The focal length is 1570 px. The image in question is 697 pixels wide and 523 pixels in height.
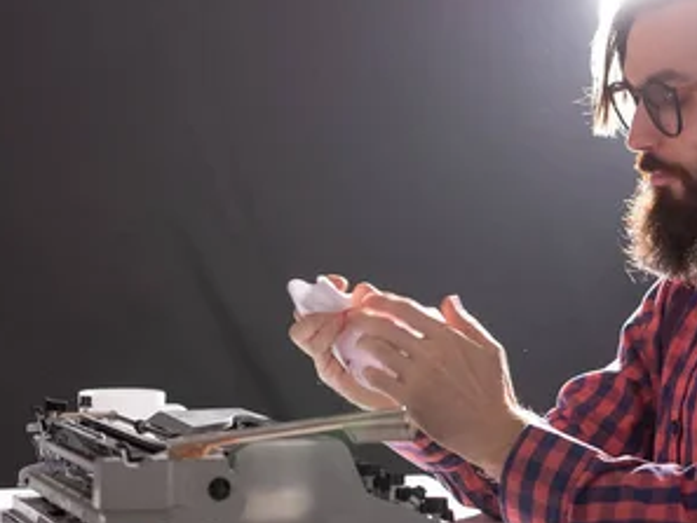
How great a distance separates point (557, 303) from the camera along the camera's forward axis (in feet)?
10.5

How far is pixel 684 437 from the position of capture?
5.31 ft

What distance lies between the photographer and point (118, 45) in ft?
9.85

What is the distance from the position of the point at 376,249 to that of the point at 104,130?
0.58 metres

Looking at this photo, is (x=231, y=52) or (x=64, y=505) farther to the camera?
(x=231, y=52)

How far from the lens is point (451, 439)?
4.34 ft

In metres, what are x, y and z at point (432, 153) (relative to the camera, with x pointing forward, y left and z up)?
(3.14, -0.17, 0.22)

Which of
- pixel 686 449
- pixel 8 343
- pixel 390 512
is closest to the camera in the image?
pixel 390 512

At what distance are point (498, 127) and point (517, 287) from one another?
33cm

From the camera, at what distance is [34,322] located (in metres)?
2.98

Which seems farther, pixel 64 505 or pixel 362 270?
pixel 362 270

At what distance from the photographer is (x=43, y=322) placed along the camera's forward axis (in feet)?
9.80

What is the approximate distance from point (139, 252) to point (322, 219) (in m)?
0.36

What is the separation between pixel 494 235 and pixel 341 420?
2.03 metres

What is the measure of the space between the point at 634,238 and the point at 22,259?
1.53 m

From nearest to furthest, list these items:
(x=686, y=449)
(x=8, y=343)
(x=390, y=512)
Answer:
(x=390, y=512) < (x=686, y=449) < (x=8, y=343)

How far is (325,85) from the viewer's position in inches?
122

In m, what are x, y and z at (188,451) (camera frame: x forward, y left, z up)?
(1.15, 0.12, -0.14)

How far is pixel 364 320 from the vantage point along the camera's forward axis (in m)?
1.34

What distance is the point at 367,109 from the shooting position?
10.2ft

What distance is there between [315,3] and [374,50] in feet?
0.49

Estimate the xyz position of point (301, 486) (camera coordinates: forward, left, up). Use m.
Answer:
(1.16, 0.03, -0.16)

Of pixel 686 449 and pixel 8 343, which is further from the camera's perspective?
pixel 8 343
